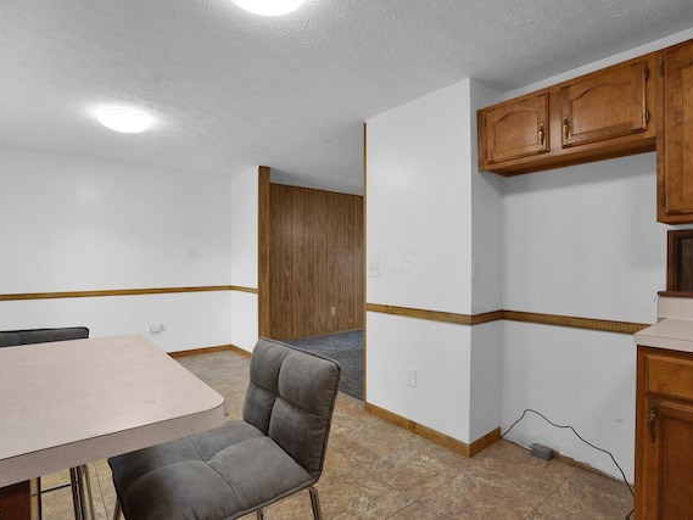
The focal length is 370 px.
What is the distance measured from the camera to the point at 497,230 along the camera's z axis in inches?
96.8

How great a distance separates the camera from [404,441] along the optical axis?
2421 millimetres

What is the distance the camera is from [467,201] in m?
2.25

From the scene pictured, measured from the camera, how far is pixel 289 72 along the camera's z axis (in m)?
2.15

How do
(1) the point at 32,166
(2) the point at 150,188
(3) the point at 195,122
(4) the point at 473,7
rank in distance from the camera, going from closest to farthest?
(4) the point at 473,7, (3) the point at 195,122, (1) the point at 32,166, (2) the point at 150,188

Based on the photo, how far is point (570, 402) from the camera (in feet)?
7.29

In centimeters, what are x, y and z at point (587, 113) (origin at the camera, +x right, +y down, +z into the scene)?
(122, -74, 191)

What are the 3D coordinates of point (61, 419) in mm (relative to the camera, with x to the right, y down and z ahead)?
(-583, 326, 747)

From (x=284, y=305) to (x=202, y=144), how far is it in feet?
8.41

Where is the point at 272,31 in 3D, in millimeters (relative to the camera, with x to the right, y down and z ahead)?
(-355, -1090, 1760)

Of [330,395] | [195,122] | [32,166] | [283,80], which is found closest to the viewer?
[330,395]

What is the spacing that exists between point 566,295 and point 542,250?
30 cm

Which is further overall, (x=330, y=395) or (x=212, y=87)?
(x=212, y=87)

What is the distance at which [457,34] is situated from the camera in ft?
5.93

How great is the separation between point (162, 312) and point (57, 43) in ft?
10.3

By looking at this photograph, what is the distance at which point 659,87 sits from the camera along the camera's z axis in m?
1.70

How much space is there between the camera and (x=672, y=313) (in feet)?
5.90

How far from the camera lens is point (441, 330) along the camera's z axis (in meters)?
2.39

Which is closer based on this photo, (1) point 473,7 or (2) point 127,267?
(1) point 473,7

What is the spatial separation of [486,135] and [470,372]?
1.42 m

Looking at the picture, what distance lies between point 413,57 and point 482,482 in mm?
2297

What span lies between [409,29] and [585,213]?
4.65 feet
